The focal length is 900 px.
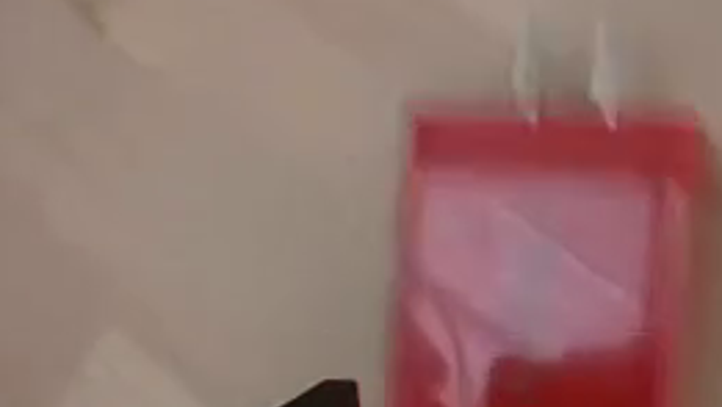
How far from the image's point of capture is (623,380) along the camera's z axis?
0.13 m

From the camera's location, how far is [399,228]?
170mm

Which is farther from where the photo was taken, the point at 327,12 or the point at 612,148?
the point at 327,12

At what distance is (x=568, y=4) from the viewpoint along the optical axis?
16.0 centimetres

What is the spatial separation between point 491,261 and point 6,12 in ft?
0.45

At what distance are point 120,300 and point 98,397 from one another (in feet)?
0.07

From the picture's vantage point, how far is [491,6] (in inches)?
6.56

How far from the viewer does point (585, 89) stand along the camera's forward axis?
15.7 cm

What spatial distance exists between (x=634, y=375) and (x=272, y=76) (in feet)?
0.32

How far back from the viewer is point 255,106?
0.19 m

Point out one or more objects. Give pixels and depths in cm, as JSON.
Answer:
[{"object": "red plug adapter", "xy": [549, 292], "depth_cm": 13.5}]

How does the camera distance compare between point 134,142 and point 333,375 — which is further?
point 134,142

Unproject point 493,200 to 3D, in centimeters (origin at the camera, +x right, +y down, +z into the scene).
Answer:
(2.1, 0.0, 14.1)

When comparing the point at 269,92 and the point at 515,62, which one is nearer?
the point at 515,62

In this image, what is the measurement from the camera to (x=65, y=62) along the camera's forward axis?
21.0cm

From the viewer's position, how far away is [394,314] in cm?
16.8

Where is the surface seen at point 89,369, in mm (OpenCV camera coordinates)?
(-57, 36, 198)

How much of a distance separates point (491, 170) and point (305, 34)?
0.193 feet
